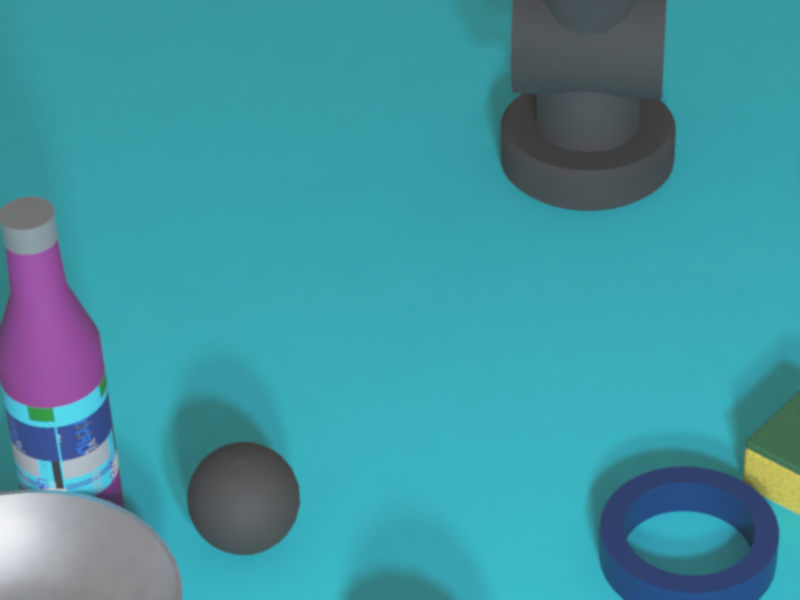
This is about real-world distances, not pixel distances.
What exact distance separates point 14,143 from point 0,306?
18.8 centimetres

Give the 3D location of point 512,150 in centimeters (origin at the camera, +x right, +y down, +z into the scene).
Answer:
(7.9, -10.5, 166.8)

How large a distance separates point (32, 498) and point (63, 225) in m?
0.327

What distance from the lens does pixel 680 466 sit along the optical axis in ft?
4.689

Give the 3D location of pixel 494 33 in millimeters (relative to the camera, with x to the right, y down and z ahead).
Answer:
(73, -206, 1841)

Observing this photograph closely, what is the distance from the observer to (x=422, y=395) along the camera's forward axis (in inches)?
59.89

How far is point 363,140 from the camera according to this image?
5.700ft

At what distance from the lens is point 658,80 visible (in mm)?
1604

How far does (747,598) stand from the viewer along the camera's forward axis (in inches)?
53.77

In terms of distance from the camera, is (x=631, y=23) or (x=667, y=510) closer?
(x=667, y=510)

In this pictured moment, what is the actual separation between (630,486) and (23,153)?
0.565 metres

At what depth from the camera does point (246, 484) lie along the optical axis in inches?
54.10

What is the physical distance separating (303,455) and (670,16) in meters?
0.557

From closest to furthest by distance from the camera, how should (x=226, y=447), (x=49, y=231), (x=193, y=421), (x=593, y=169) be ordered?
(x=49, y=231)
(x=226, y=447)
(x=193, y=421)
(x=593, y=169)

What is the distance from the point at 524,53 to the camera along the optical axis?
1601 mm

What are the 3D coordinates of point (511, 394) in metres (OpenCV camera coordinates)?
(0.071, 0.060, 1.519)

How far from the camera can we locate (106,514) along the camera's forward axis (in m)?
1.381

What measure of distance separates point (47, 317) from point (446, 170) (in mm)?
457

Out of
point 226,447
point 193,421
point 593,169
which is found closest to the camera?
point 226,447

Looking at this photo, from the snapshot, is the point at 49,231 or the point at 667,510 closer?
the point at 49,231

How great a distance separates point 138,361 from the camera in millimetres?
1555

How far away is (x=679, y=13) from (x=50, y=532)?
721 millimetres

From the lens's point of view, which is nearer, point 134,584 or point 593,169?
point 134,584
